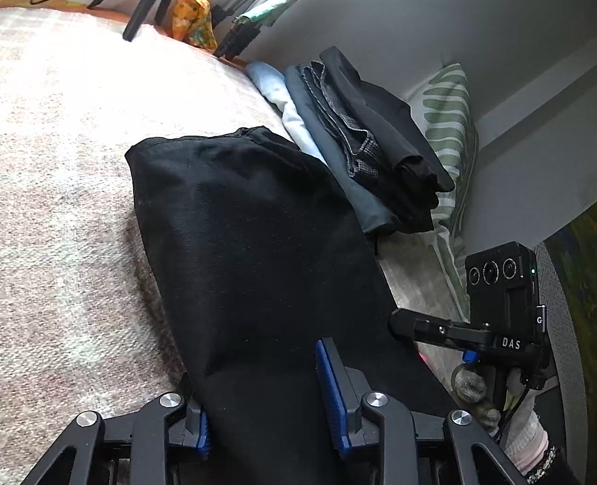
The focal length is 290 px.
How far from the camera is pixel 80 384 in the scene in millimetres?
63

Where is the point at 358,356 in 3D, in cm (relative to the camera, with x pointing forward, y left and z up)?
(15.6, -3.6, -6.6)

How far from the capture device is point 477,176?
1.303m

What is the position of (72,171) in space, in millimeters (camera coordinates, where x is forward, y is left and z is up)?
(101, 105, 37)

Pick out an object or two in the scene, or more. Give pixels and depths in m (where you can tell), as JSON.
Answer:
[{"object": "plaid blanket", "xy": [23, 223]}, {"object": "black pants", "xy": [261, 259], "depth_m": 0.125}]

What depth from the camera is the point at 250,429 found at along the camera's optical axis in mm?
79

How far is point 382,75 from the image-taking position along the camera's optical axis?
61.1 centimetres

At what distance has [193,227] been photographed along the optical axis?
0.101m

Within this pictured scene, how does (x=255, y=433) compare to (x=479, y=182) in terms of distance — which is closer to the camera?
(x=255, y=433)

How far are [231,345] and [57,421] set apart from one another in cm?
6.7

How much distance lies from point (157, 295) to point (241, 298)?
0.117 ft

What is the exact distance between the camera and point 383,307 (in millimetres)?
196

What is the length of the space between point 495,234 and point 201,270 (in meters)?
1.606

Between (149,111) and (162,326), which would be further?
(149,111)

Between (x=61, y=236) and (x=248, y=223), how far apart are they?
0.081 m

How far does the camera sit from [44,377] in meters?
0.055

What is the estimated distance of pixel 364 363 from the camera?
0.155 m

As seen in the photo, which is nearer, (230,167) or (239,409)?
(239,409)
